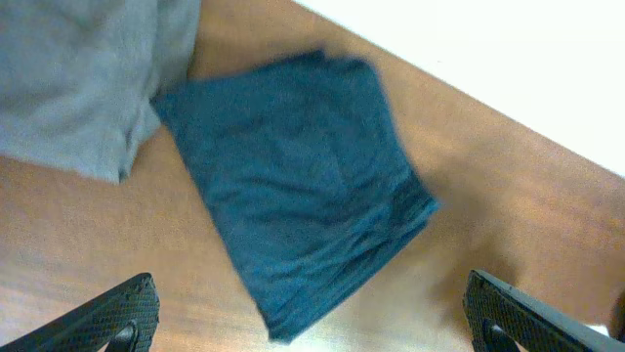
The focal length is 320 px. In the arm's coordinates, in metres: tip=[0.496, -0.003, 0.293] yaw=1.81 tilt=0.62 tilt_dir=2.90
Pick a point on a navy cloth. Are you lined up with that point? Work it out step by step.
Navy cloth: at (319, 203)
Going straight down, the gripper lands at: (234, 223)
Offset right in the image ≈ 0.110 m
Offset up in the image ≈ 0.025 m
Image right, in the arm's axes = (cos(yaw), sin(yaw)) = (cos(1.81), sin(1.81)) = (-0.237, 0.972)
Image up, in the arm's axes = (-sin(yaw), cos(yaw)) = (-0.972, -0.237)
Move = offset right × image right + offset up × image up = 0.110 × (-0.237, 0.972) + 0.025 × (-0.972, -0.237) = (-0.050, 0.101) m
Goal = tip + move = (0.496, -0.003) + (-0.050, 0.101) = (0.446, 0.098) m
Length of the move = √((-0.050)² + 0.101²) = 0.113 m
Lined up (within 0.02 m)? 0.113 ≥ 0.02, so no
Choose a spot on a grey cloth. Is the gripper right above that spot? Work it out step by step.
Grey cloth: at (94, 53)
Going straight down, the gripper lands at: (234, 223)
Offset right in the image ≈ -0.148 m
Offset up in the image ≈ 0.177 m
Image right, in the arm's axes = (cos(yaw), sin(yaw)) = (cos(1.81), sin(1.81)) = (-0.237, 0.972)
Image up, in the arm's axes = (-sin(yaw), cos(yaw)) = (-0.972, -0.237)
Move = offset right × image right + offset up × image up = -0.148 × (-0.237, 0.972) + 0.177 × (-0.972, -0.237) = (-0.137, -0.186) m
Goal = tip + move = (0.496, -0.003) + (-0.137, -0.186) = (0.359, -0.189) m
Length of the move = √((-0.137)² + (-0.186)²) = 0.231 m
Lined up (within 0.02 m)? 0.231 ≥ 0.02, so no
